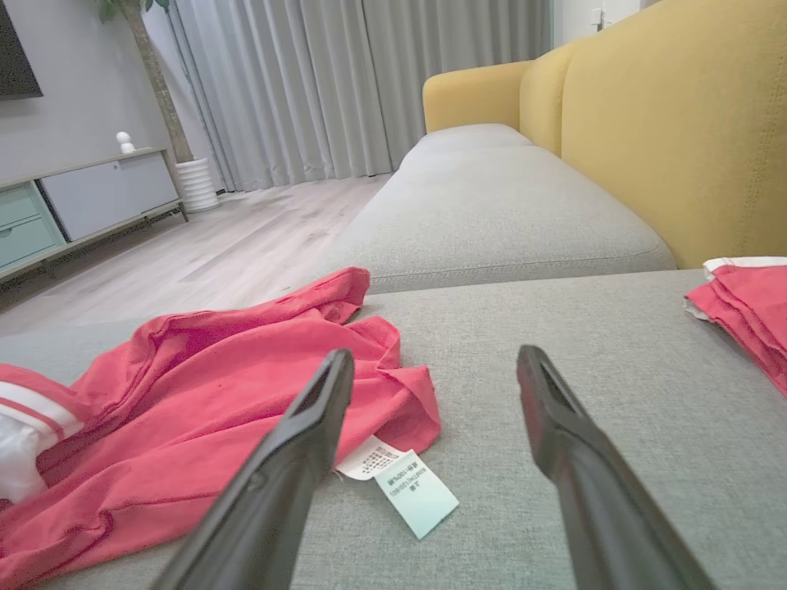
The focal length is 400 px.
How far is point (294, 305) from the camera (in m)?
0.327
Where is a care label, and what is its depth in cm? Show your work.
Location: (412, 486)
Endpoints: (393, 462), (439, 521)
Apparent size = √((439 - 393)² + (521 - 462)²) = 75 px
True size ≈ 3.4 cm
Depth = focal length × true size / apparent size = 400 × 3.4 / 75 = 18.1 cm
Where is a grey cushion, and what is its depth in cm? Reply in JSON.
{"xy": [484, 215], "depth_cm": 65.4}
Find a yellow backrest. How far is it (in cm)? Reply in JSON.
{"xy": [758, 109], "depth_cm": 42.3}
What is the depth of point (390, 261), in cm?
59.2
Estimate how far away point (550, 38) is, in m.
2.920
